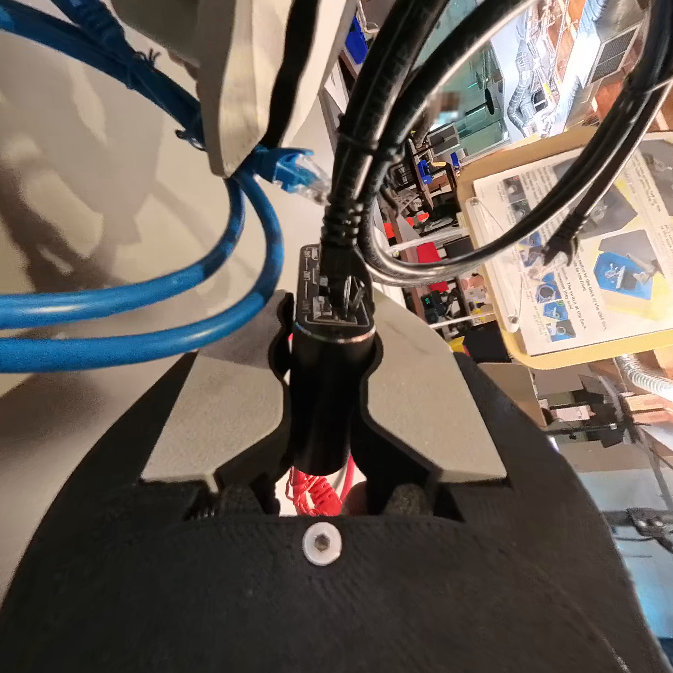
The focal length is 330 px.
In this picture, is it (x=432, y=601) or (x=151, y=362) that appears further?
(x=151, y=362)

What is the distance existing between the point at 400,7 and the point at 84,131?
16.1 cm

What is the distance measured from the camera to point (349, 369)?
0.288 ft

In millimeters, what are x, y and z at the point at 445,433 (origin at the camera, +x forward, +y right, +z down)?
(73, 23, 20)

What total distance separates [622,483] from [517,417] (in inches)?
274.10

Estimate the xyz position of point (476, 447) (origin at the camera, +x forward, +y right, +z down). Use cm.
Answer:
(7.0, 2.9, 2.2)

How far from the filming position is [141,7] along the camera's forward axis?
9.8cm

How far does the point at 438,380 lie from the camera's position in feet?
0.28

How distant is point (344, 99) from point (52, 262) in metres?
0.67

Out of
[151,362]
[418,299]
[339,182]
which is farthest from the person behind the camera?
[418,299]

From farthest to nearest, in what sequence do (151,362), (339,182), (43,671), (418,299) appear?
(418,299)
(151,362)
(339,182)
(43,671)

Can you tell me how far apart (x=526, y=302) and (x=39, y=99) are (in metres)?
0.54

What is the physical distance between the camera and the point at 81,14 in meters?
0.10

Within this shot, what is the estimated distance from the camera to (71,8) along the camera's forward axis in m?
0.10

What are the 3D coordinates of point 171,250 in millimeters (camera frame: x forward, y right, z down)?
(172, -89, -47)

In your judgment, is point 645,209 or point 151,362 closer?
point 151,362

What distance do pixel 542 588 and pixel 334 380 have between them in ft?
0.18

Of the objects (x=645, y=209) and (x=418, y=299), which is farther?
(x=418, y=299)

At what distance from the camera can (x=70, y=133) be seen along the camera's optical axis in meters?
0.14

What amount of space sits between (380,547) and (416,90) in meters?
0.08

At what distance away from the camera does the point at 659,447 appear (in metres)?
4.96

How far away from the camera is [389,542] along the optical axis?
2.07 inches

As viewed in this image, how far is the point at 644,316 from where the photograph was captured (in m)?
0.45
